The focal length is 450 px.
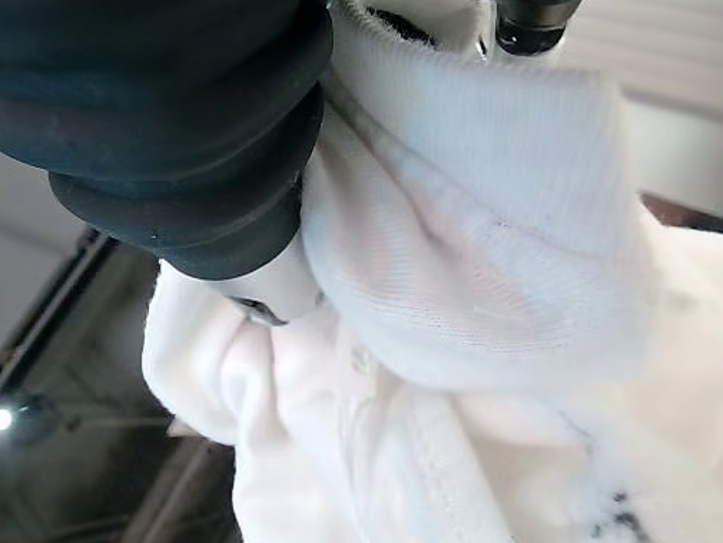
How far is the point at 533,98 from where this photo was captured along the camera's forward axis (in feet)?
0.221

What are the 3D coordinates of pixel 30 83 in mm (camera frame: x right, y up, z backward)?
(-35, 20, -47)

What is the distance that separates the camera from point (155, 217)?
63mm

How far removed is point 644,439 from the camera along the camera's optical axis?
0.293ft

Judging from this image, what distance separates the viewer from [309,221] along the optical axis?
0.240ft

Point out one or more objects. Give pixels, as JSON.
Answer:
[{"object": "white cloth", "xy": [486, 280]}]

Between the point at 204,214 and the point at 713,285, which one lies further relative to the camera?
the point at 713,285

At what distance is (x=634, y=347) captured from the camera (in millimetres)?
82

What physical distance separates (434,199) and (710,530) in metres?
0.081

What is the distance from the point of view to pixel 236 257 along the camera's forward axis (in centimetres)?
6.9

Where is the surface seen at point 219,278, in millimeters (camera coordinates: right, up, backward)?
(-25, -1, -79)

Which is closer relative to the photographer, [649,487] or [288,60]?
[288,60]

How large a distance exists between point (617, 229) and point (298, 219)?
2.02 inches

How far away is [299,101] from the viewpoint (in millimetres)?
65

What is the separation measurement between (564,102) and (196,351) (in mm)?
100

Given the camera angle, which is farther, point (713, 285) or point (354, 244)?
point (713, 285)

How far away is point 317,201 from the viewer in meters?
0.072
